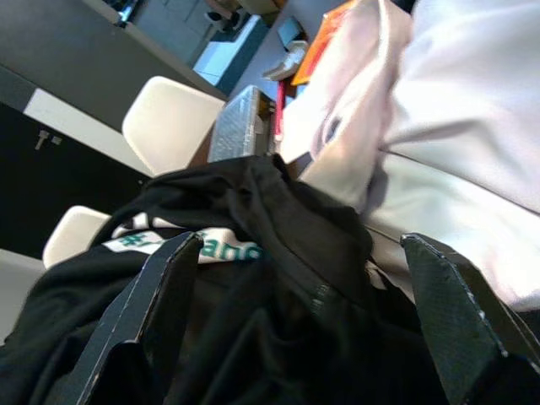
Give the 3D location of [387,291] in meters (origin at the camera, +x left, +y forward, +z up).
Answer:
(-0.056, 0.165, -0.045)

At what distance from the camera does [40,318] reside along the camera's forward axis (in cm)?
21.3

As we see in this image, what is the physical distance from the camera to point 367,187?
0.232 meters

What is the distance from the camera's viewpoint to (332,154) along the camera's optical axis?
223mm

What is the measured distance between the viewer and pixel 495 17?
0.528 feet

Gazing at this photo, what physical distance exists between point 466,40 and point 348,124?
0.254ft

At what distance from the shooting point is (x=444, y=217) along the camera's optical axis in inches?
7.15

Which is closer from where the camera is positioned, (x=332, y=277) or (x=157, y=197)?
(x=332, y=277)

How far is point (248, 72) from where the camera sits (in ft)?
2.188

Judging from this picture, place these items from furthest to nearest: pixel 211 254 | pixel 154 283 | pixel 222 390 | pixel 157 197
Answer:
pixel 157 197 → pixel 211 254 → pixel 222 390 → pixel 154 283

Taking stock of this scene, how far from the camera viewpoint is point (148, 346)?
2.78 inches

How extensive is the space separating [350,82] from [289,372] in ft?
0.860

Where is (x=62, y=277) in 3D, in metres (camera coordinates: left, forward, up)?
(0.134, 0.220, -0.051)

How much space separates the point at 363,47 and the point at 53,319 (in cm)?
30.8

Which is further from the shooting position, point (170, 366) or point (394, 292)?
point (394, 292)

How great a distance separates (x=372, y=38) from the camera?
0.290 metres

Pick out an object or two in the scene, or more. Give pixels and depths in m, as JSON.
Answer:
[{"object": "black garment", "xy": [278, 245], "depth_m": 0.167}, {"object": "white shirt", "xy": [456, 126], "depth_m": 0.171}]

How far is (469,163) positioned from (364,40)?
17.2 cm
